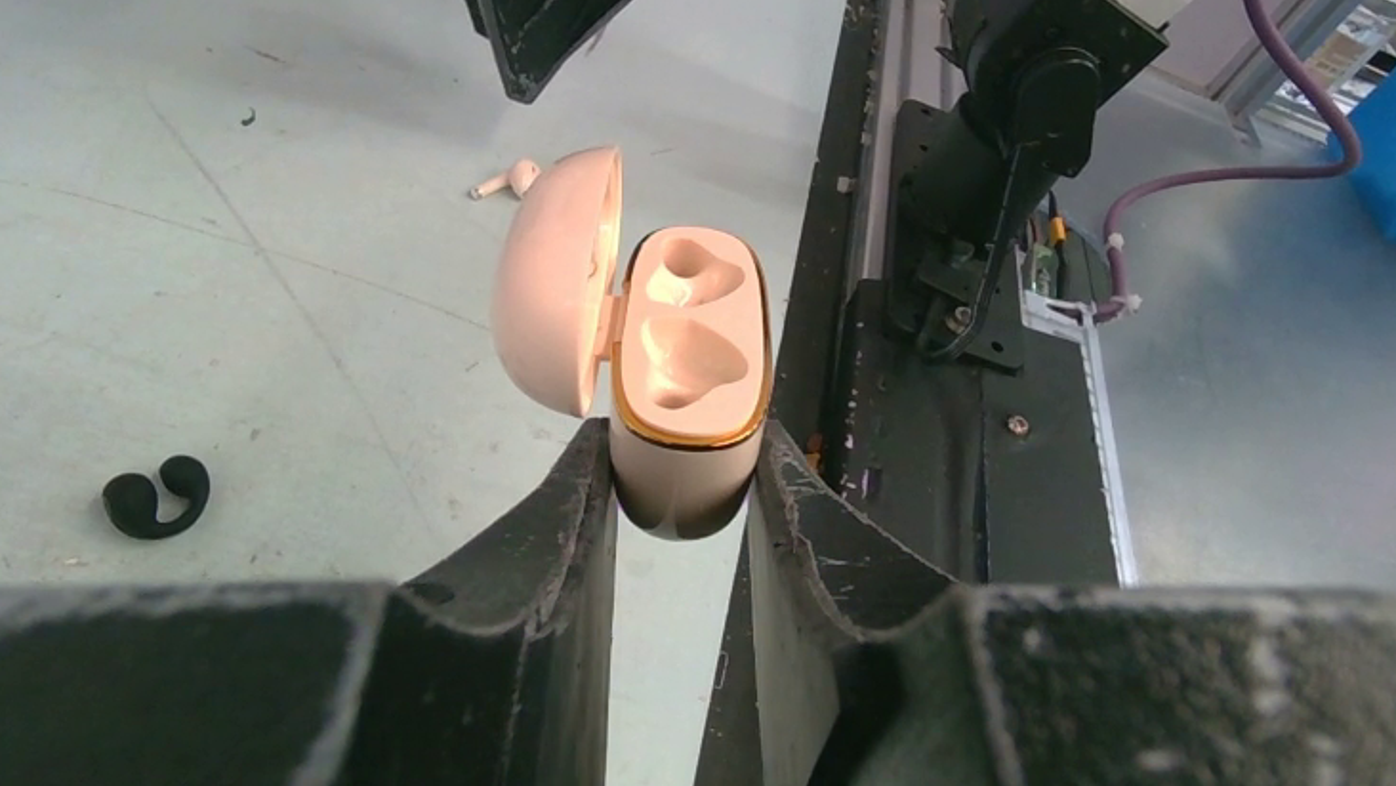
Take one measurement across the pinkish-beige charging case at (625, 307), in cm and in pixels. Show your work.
Physical size ≈ 4.8 cm
Edges: (528, 193), (754, 459)
Apparent size = √((754 - 528)² + (459 - 193)²) = 349 px
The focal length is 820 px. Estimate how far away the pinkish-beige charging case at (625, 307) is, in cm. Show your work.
Distance = focal length × physical size / apparent size = 820 × 4.8 / 349 = 11.3 cm
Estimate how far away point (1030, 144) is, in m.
0.35
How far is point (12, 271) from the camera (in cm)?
27.9
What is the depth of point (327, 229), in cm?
32.8
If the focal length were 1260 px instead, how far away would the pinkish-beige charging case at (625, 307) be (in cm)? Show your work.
Distance = focal length × physical size / apparent size = 1260 × 4.8 / 349 = 17.3 cm
